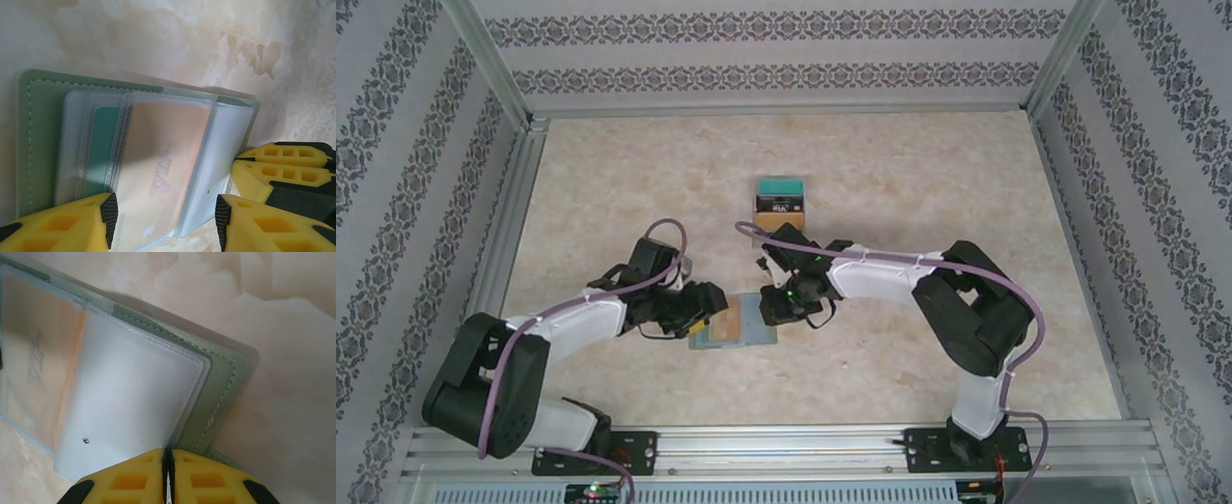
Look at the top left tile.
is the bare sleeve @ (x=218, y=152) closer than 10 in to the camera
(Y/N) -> Y
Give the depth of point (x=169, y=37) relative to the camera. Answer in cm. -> 9.4 cm
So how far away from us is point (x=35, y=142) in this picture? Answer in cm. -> 7.1 cm
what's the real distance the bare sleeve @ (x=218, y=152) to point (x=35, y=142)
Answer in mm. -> 109 mm
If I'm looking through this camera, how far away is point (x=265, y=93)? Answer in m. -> 0.175 m
